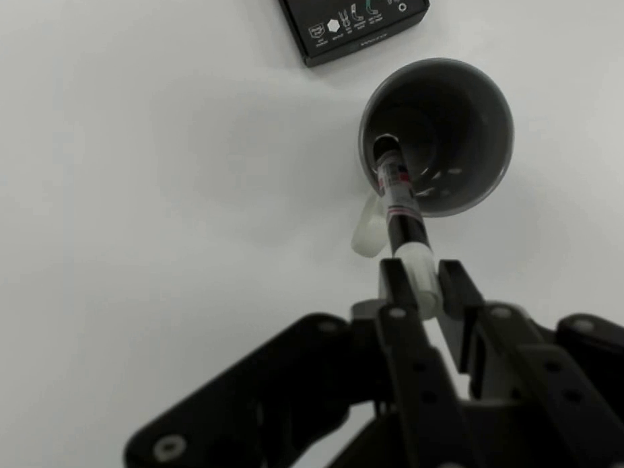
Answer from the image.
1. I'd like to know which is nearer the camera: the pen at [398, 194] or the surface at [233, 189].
The pen at [398, 194]
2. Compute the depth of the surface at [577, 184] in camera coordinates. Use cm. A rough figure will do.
39 cm
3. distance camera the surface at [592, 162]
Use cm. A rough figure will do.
39 cm
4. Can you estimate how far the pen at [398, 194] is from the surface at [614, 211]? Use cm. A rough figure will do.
28 cm
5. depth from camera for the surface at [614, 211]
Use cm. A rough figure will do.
39 cm
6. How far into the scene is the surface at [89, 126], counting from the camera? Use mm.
387 mm
